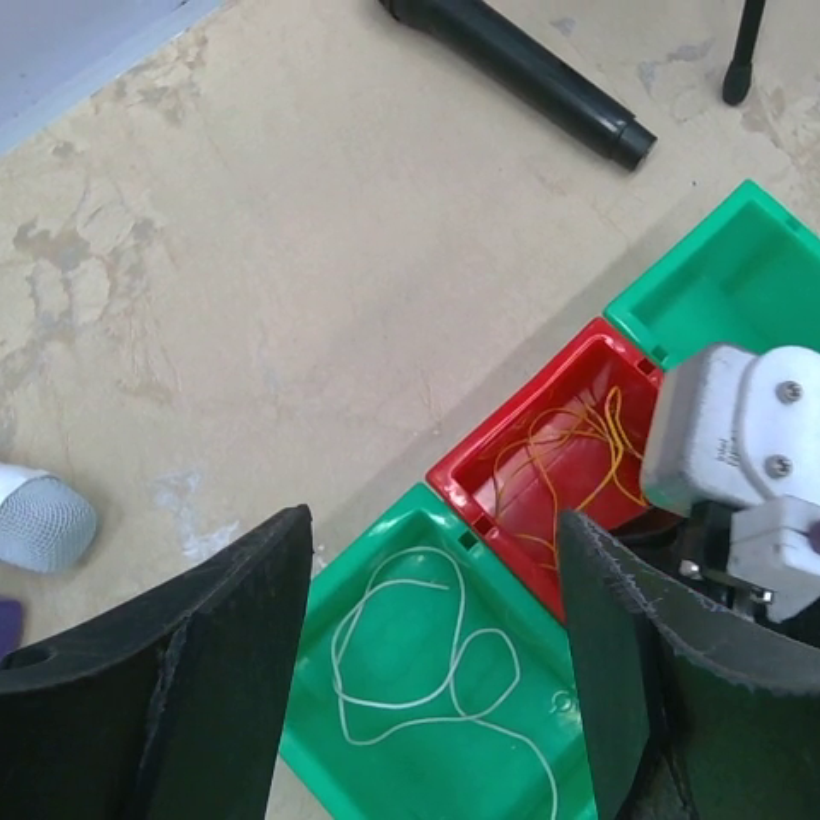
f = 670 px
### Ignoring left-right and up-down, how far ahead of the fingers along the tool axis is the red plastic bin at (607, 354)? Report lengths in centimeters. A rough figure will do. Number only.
16

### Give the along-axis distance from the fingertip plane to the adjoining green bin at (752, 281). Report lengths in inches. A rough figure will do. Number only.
9

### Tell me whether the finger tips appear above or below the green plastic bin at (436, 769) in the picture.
above

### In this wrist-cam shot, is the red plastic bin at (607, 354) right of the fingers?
yes

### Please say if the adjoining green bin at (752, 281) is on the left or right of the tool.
right

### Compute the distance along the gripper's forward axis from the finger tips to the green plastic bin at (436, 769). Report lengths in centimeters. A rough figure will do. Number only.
1

